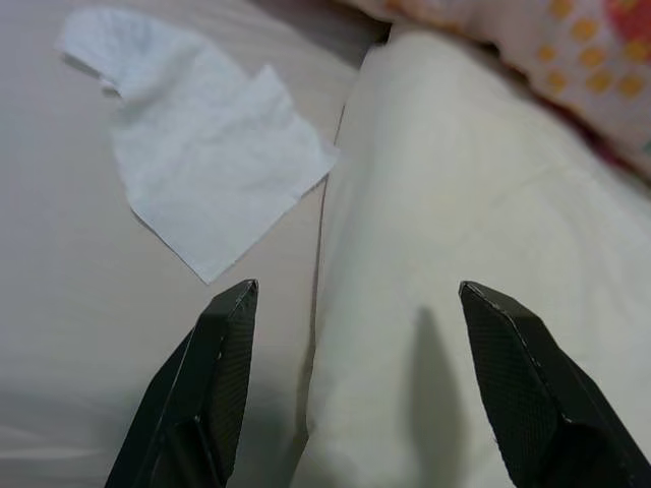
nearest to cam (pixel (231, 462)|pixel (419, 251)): pixel (231, 462)
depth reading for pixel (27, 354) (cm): 16.0
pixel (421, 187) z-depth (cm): 17.7
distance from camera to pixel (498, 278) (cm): 15.7
